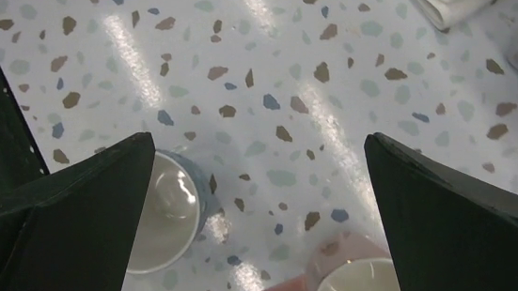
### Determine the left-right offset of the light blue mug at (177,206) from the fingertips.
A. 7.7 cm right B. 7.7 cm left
B

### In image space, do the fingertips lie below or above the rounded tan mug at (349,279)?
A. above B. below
A

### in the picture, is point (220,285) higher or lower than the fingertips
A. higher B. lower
B

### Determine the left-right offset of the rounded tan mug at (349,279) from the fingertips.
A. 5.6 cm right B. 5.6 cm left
A

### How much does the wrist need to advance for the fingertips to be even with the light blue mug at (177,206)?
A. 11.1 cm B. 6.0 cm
B

